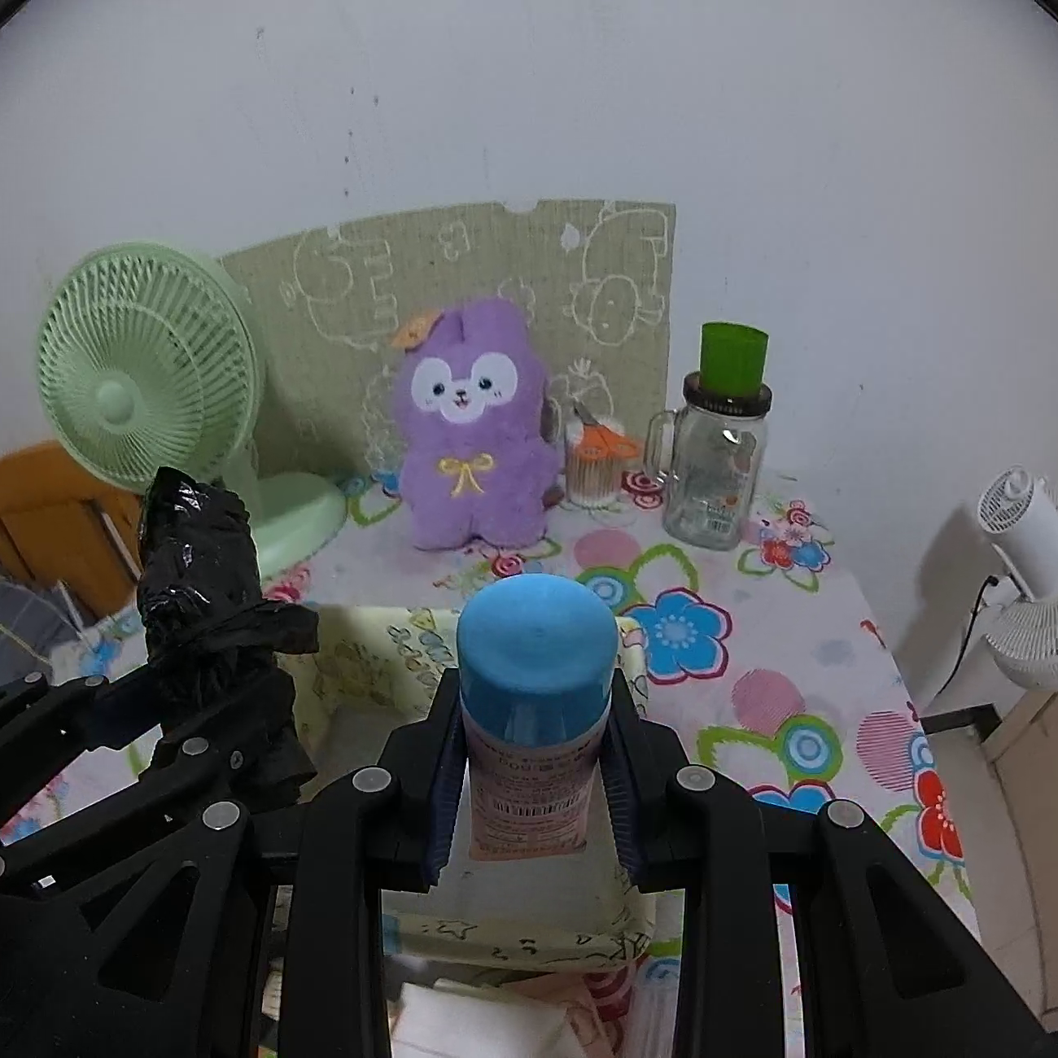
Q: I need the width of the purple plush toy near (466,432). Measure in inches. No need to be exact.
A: 5 inches.
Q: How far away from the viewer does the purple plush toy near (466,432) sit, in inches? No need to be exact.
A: 16 inches.
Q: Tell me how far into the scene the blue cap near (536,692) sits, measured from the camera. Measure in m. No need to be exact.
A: 0.07 meters.
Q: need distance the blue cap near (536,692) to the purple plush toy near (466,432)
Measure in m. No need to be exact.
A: 0.35 meters.
